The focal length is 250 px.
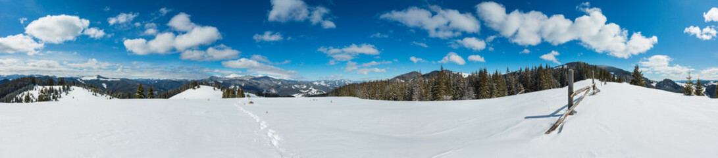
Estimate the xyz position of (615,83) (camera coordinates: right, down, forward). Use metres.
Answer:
(18.70, 0.36, 17.95)

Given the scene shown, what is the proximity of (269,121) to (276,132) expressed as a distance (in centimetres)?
291

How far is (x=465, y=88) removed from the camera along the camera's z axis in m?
63.9

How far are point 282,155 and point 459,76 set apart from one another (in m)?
71.9

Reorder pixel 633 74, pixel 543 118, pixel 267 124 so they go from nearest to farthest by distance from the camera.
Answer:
pixel 543 118
pixel 267 124
pixel 633 74

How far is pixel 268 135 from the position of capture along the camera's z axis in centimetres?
909

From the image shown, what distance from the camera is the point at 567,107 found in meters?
8.93

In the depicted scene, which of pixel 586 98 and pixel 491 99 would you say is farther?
pixel 491 99

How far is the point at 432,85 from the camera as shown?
70.9 m

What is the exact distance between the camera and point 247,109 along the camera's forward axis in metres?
17.1

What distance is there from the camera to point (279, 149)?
24.0 feet

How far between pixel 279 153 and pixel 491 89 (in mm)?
64141

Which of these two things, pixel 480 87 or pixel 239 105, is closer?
pixel 239 105

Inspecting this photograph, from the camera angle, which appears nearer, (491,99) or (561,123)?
(561,123)

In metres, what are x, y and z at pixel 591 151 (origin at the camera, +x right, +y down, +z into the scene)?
(5.01, 1.56, 5.30)

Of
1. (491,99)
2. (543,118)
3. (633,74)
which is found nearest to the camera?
(543,118)

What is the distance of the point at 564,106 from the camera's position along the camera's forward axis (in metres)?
9.16

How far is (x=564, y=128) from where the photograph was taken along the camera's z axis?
264 inches

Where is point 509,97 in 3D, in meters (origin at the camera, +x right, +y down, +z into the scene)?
(8.97, 1.12, 14.66)

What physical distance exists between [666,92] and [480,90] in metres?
51.5

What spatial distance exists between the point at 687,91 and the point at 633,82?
65.5 ft

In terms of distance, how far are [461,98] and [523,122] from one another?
2311 inches

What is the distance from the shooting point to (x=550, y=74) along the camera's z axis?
255 feet
